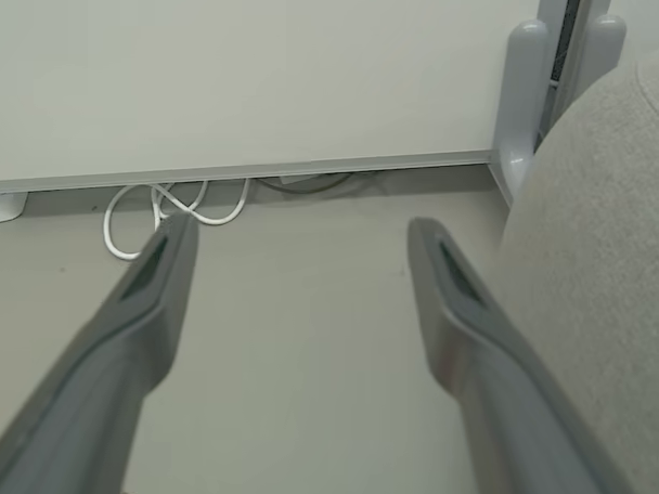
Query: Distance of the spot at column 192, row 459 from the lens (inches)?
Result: About 19.0 in from the camera.
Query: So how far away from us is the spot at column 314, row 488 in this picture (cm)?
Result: 46.2 cm.
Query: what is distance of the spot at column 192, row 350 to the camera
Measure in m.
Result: About 0.565 m from the camera.
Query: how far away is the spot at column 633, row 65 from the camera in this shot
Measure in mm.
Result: Roughly 289 mm from the viewpoint.
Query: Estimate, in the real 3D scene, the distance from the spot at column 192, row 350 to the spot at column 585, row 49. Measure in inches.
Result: The distance is about 20.9 in.
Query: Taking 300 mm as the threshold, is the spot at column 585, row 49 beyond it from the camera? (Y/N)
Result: Y.
